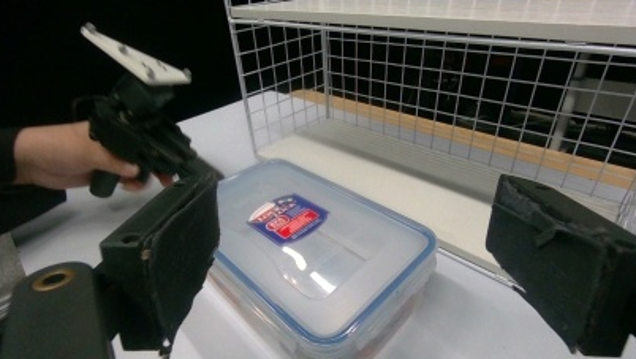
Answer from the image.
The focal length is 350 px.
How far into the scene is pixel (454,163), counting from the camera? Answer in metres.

Approx. 0.424 metres.

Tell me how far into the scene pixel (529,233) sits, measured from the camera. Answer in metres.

Approx. 0.078 metres.

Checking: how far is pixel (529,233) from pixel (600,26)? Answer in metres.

Approx. 0.177 metres.

